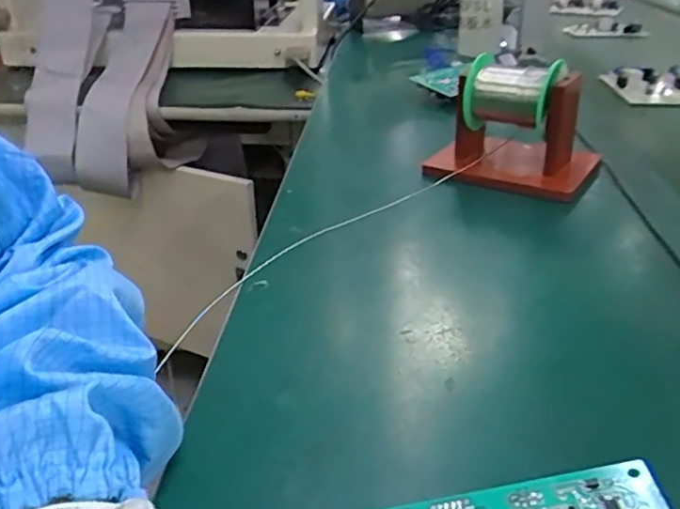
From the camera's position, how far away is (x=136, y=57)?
3.741 feet

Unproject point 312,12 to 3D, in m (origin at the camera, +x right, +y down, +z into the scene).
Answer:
(-0.052, -0.461, 1.176)

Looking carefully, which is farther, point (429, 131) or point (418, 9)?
point (418, 9)

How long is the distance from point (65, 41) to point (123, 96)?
173mm

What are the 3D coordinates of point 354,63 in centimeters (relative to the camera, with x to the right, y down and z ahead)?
(3.0, -40.6, 131.2)

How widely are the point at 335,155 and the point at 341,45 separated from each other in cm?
25.1

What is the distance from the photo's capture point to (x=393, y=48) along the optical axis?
1200 millimetres

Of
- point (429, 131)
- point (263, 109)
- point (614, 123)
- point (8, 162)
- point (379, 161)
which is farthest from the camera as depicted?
point (379, 161)

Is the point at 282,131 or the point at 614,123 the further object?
the point at 282,131

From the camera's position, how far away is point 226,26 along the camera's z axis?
1.186 m

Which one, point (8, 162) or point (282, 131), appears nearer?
point (8, 162)

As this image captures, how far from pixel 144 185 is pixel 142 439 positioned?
0.896 meters

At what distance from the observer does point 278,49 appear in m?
1.168

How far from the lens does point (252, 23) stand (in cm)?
119.0

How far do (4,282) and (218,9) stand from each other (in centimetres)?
102.7

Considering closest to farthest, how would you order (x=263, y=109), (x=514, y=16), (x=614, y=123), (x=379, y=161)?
(x=614, y=123) < (x=263, y=109) < (x=379, y=161) < (x=514, y=16)

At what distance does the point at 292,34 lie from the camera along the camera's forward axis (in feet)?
3.809

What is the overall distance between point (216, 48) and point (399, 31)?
17.08 inches

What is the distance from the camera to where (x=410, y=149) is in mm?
1164

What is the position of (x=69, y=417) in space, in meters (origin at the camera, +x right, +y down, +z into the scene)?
(-0.097, 0.059, 0.222)

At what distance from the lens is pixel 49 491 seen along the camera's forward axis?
0.212 metres

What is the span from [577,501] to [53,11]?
1.289 metres

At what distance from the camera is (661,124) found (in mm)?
799
